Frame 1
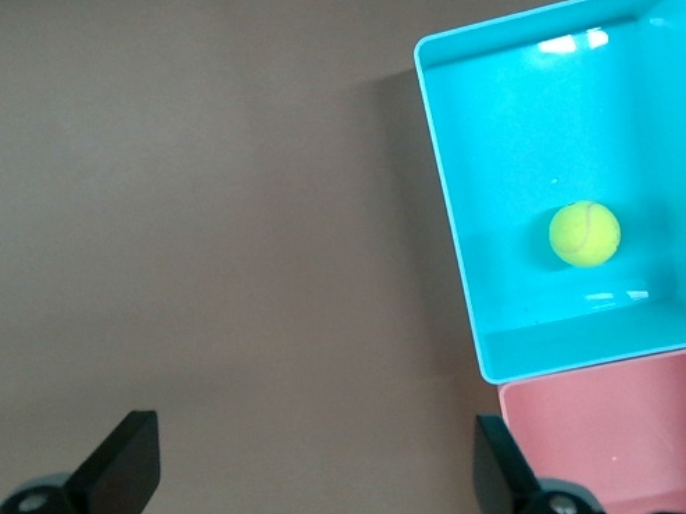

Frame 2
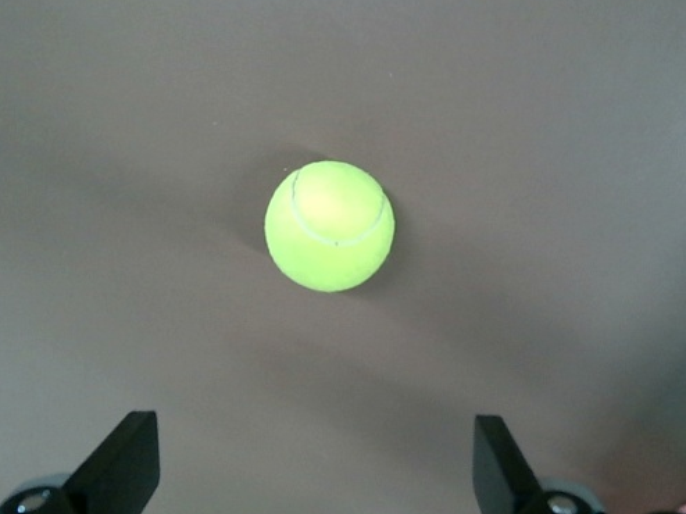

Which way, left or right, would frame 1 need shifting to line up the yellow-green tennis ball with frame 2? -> Left.
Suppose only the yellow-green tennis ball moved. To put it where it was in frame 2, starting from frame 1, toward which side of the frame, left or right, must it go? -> Left.
